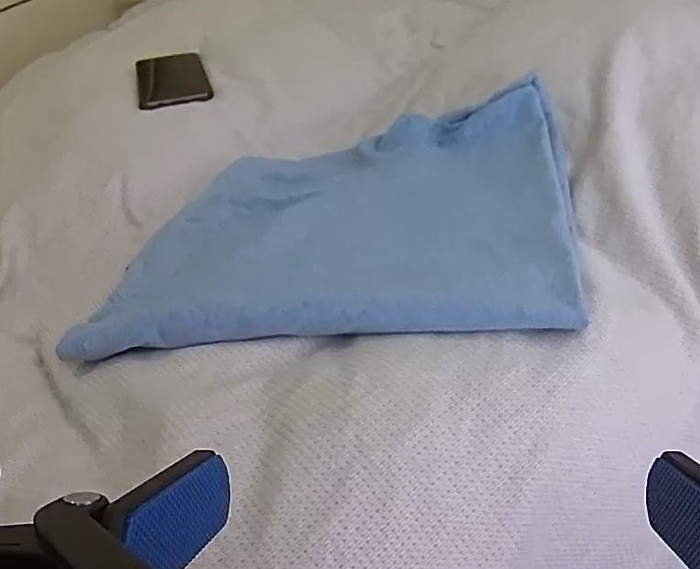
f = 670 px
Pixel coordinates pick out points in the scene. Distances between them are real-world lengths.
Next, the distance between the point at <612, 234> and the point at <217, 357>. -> 23 centimetres
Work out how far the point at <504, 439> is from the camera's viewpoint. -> 27 centimetres
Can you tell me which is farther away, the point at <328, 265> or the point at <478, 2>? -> The point at <478, 2>
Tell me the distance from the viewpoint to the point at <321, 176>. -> 49 centimetres
